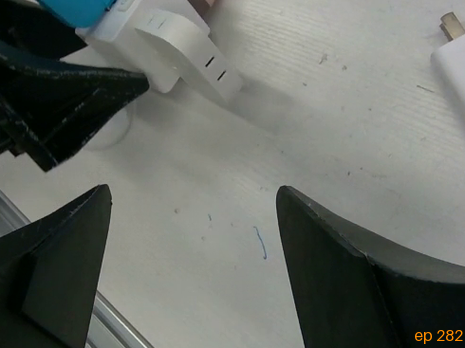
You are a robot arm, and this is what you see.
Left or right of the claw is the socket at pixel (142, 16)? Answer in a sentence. Aligning the TCP with the socket at pixel (142, 16) requires a shift to the left.
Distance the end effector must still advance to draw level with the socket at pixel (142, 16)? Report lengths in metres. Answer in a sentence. The approach-axis offset between the TCP and the socket at pixel (142, 16) is 0.127 meters.
